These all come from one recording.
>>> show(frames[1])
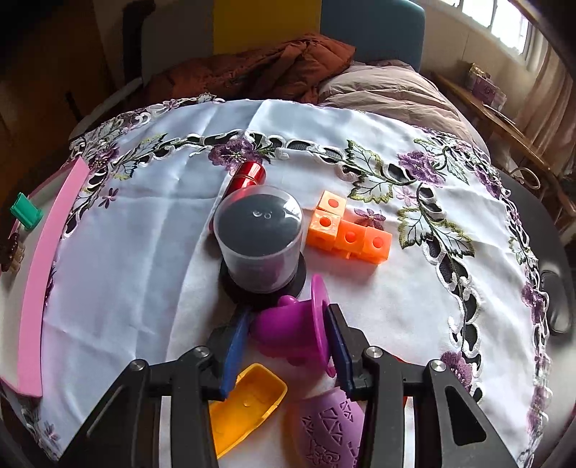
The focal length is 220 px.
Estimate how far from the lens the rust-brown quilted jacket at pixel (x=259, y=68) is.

about 404 mm

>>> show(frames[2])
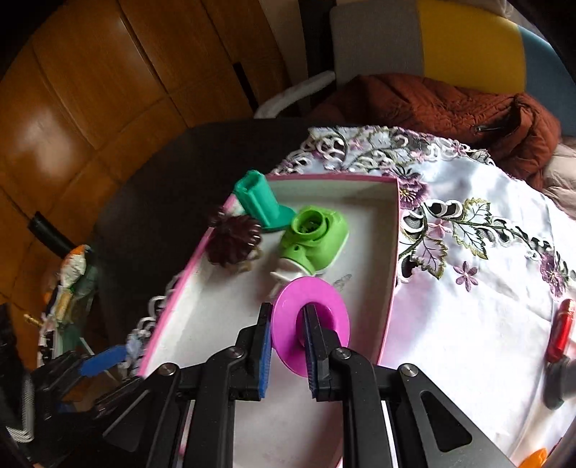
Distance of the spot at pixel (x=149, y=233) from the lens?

about 341 mm

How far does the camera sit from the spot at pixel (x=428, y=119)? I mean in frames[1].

about 303 mm

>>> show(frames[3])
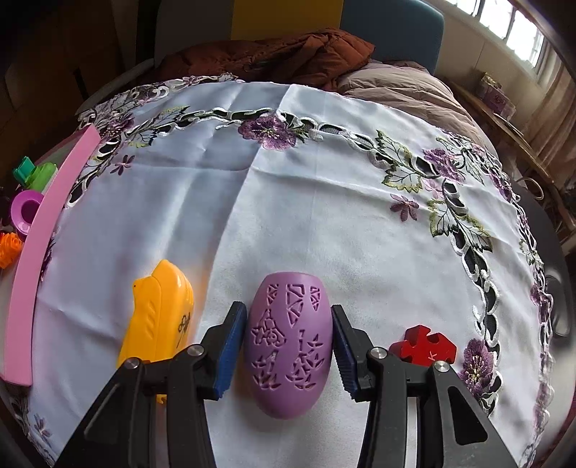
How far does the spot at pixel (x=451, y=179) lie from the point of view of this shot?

about 192 mm

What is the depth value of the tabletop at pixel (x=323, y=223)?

about 149 mm

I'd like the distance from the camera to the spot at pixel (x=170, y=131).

about 188 mm

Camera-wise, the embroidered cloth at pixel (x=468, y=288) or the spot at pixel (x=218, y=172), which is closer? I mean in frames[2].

the embroidered cloth at pixel (x=468, y=288)

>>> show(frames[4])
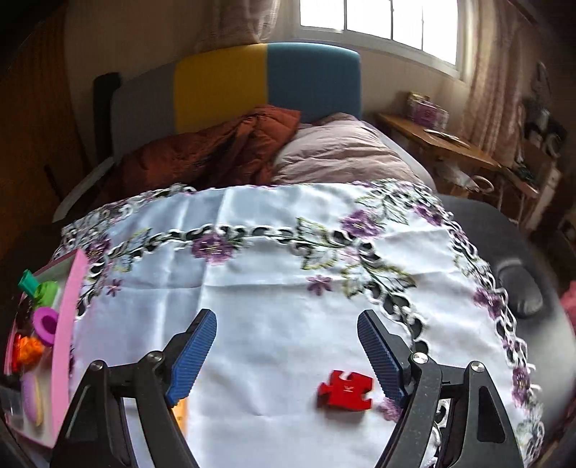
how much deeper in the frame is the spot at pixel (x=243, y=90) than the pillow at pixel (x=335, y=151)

about 172 mm

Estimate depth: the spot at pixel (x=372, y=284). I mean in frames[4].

about 239 mm

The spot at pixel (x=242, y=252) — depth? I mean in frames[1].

about 94 mm

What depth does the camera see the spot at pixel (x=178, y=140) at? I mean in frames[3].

about 180 mm

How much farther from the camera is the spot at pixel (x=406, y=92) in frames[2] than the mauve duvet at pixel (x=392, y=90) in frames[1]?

88 mm

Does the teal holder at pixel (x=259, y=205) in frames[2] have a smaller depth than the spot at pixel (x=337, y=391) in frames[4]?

no

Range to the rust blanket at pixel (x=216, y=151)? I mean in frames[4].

about 554 mm

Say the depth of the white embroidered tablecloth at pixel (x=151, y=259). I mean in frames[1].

about 149 mm

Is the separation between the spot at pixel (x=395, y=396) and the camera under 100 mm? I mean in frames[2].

yes

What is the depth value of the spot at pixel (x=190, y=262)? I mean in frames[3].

about 127 mm

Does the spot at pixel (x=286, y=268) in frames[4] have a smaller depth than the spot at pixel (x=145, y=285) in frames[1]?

no

